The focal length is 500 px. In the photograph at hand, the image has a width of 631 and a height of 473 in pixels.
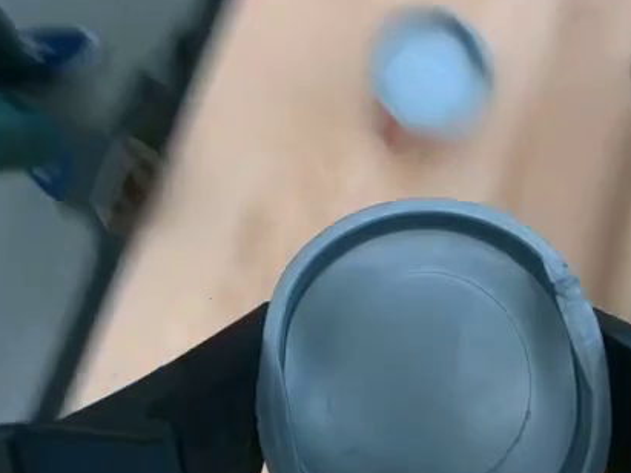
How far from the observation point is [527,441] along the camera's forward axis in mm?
85

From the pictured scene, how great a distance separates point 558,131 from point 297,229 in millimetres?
172

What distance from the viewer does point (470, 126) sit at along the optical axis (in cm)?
29.7

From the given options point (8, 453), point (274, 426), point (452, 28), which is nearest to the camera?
point (8, 453)

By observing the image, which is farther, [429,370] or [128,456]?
[429,370]

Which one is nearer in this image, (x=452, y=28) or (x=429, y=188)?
(x=452, y=28)

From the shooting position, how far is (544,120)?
0.29 meters

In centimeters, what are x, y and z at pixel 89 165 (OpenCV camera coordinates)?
(-10.9, -3.5, 25.9)

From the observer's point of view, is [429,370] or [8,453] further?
[429,370]

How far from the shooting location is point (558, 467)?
0.274 ft

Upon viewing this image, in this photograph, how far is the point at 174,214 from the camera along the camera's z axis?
308 mm

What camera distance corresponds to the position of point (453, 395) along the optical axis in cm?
8.9

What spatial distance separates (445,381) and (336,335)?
22mm

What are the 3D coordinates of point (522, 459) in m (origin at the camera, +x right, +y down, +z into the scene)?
(0.037, 0.040, 0.085)

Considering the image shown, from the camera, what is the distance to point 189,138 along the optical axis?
312 millimetres

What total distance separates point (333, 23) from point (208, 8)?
0.08m

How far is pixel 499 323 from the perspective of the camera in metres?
0.09

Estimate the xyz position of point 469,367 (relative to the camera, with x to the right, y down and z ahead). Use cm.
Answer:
(2.8, 2.4, 8.9)

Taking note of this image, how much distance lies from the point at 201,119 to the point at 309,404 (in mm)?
251

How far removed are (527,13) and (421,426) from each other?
0.30 metres

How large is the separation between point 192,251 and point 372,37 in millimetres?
170

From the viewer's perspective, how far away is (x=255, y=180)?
0.31m

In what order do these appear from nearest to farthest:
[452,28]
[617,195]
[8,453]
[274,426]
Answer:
1. [8,453]
2. [274,426]
3. [452,28]
4. [617,195]
